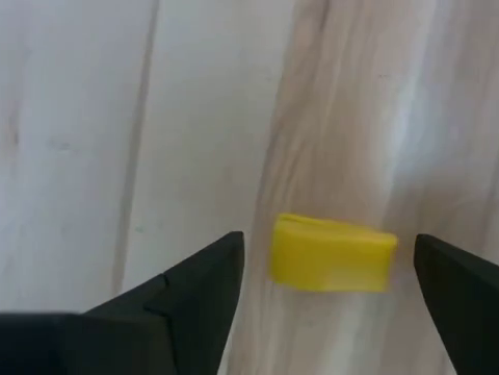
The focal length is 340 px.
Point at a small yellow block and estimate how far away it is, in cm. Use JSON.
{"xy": [332, 255], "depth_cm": 9.6}
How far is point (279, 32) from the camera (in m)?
0.109
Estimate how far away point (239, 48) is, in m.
0.110
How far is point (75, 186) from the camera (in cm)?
11.9
